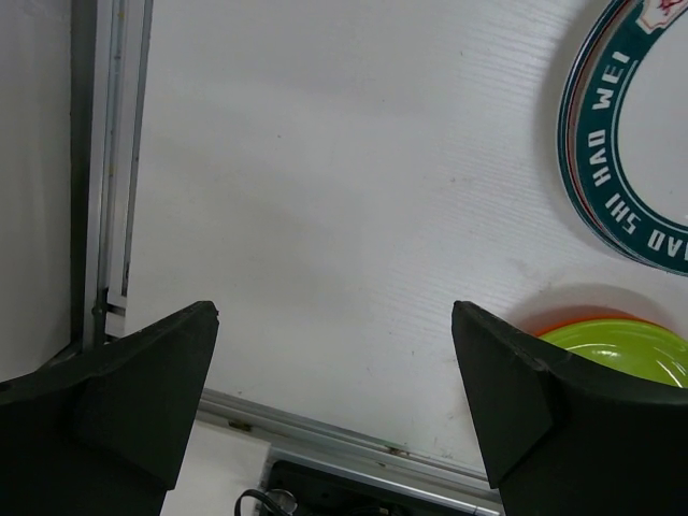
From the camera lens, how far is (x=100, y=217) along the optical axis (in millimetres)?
324

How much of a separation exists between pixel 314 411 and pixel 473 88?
0.831ft

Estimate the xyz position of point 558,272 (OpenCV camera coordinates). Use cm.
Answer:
(13.7, 0.5, 27.0)

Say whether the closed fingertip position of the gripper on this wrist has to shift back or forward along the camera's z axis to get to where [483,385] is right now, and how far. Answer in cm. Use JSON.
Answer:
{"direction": "back", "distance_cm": 3.7}

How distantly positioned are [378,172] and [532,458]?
201 millimetres

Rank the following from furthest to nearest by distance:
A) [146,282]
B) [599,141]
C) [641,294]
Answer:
[146,282] > [641,294] > [599,141]

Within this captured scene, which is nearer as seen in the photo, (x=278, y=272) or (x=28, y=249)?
(x=278, y=272)

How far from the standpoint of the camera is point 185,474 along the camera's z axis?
36.0cm

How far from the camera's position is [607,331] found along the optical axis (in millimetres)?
270

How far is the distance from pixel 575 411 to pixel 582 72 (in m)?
0.217

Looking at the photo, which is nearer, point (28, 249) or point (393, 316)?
point (393, 316)

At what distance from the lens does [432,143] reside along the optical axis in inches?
9.85

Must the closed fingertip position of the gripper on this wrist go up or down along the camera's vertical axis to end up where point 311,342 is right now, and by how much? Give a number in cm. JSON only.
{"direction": "down", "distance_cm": 4.1}

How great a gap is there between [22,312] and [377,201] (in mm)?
298

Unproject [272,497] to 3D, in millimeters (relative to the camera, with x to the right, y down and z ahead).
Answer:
(-66, 206, 368)

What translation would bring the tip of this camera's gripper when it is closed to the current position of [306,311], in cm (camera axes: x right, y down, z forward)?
(-2.3, 1.7, 14.9)

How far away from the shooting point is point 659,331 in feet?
0.864

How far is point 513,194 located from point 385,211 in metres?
0.079

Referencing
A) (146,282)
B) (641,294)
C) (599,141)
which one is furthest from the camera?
(146,282)

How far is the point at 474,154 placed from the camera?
0.820ft

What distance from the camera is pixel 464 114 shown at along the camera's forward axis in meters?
0.243

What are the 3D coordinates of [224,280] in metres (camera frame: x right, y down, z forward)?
(-0.087, 0.011, 0.297)

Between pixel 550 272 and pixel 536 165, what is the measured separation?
71 millimetres

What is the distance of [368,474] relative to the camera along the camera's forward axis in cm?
34.9

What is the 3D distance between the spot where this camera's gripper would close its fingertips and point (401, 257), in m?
0.136

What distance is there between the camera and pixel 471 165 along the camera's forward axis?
25.2 cm
